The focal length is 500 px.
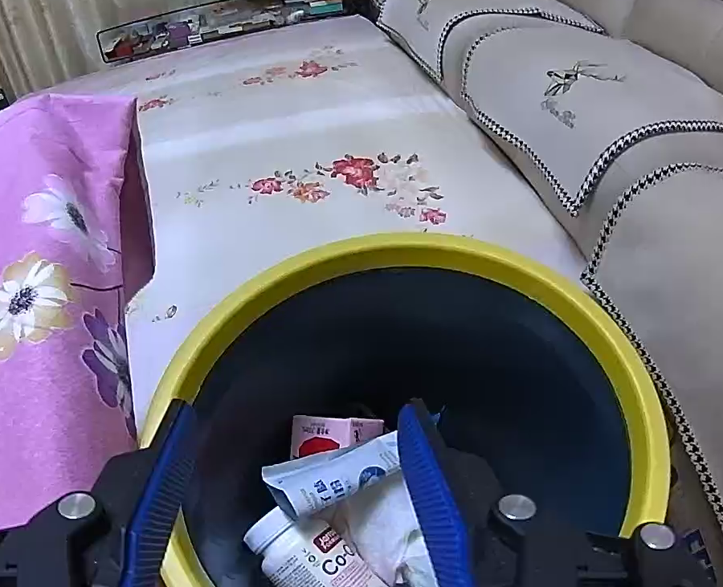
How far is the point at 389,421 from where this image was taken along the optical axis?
12.87 inches

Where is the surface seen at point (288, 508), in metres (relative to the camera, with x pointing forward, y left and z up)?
(0.236, 0.035, -0.111)

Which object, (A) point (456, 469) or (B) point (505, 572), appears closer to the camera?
(B) point (505, 572)

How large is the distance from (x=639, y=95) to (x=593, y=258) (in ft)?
1.134

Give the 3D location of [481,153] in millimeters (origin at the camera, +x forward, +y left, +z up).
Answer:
(1192, -309, 348)

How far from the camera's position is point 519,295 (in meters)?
0.260

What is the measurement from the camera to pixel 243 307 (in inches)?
9.71

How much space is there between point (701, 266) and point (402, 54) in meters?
1.435

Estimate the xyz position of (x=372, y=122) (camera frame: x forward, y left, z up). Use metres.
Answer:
(1.327, -0.038, 0.476)

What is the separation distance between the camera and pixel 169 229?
3.460 ft

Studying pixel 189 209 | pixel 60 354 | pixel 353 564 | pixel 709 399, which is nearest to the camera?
pixel 60 354

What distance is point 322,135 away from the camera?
1298 millimetres

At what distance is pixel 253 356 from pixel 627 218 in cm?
67.3

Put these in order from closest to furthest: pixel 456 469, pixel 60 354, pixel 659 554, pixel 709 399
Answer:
1. pixel 659 554
2. pixel 456 469
3. pixel 60 354
4. pixel 709 399

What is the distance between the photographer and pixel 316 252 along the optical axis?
0.269m

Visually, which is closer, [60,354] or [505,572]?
[505,572]

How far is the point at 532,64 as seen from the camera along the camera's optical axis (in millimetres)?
964

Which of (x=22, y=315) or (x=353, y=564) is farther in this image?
(x=353, y=564)

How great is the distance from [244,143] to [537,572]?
1.363 metres

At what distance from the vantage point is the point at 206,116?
4.745ft

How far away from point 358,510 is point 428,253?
0.150 m

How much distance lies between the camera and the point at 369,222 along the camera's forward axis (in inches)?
40.38

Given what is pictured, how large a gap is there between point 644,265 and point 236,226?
806 mm
